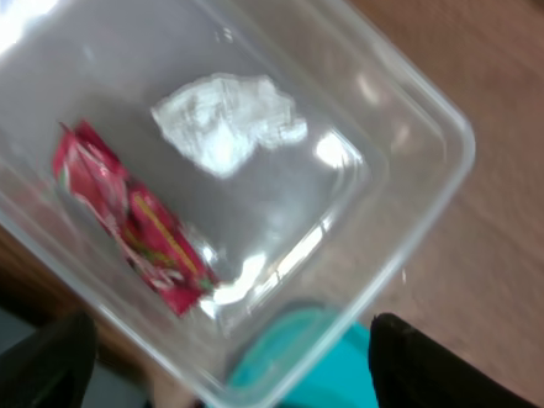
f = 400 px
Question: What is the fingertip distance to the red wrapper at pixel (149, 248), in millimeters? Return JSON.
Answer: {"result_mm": 143}

